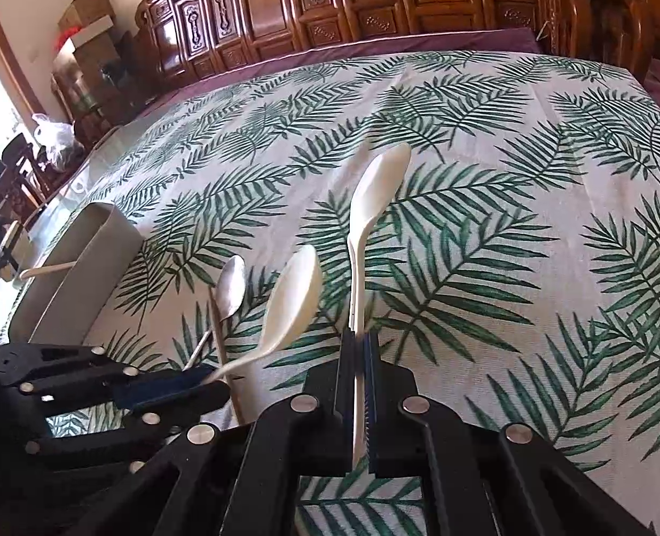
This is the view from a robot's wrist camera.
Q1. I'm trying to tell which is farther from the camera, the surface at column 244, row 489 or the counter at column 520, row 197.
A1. I'd go with the counter at column 520, row 197.

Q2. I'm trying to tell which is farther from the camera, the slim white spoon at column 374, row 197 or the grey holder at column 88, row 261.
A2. I'd go with the grey holder.

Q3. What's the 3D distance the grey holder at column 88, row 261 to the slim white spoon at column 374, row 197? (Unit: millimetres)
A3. Straight line: 285 mm.

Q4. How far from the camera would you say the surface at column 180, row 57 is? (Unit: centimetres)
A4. The camera is 135.8 cm from the surface at column 180, row 57.

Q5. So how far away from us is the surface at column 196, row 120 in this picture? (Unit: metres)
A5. Estimated at 0.531 m.

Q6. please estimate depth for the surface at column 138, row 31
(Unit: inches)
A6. About 52.2 in.

